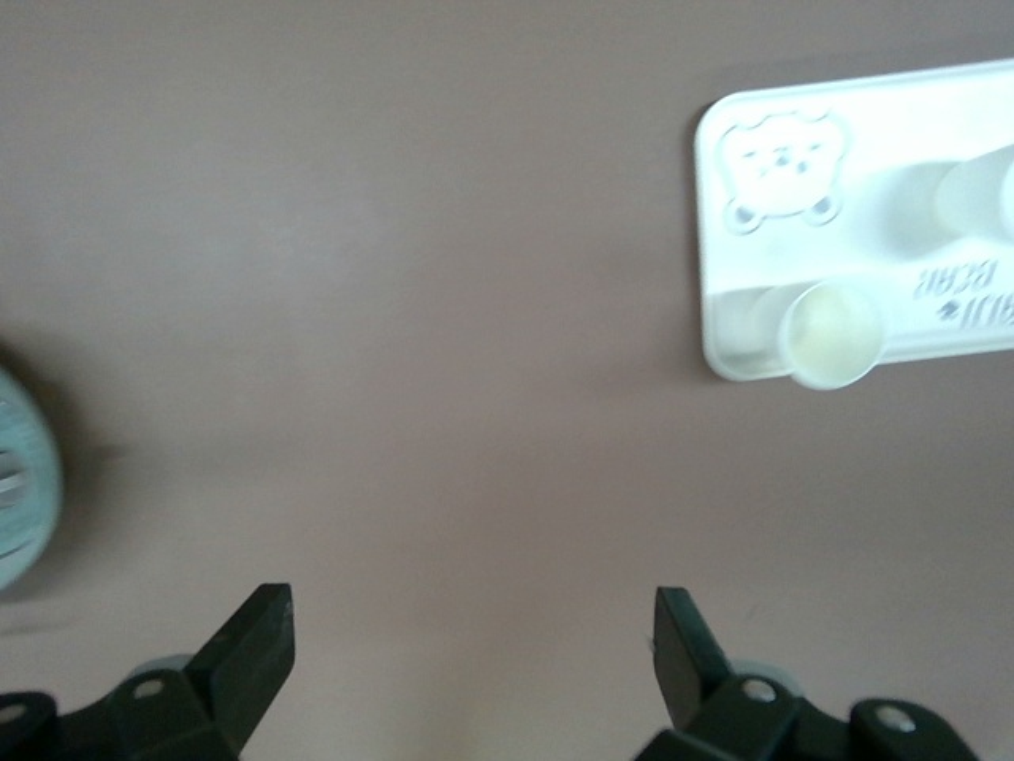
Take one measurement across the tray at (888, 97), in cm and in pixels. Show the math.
Physical span ≈ 22.7 cm
Edges: (852, 80), (864, 374)
Apparent span = √((864 - 852)² + (374 - 80)²) = 294 px
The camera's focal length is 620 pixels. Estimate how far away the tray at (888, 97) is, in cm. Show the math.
Distance from the camera = focal length · physical span / apparent span = 620 · 22.7 / 294 = 47.9 cm
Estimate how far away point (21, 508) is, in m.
0.459
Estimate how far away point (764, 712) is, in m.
0.098
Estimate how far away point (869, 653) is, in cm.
58.3
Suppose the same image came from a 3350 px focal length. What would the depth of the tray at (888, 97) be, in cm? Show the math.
Distance from the camera = focal length · physical span / apparent span = 3350 · 22.7 / 294 = 258.7 cm
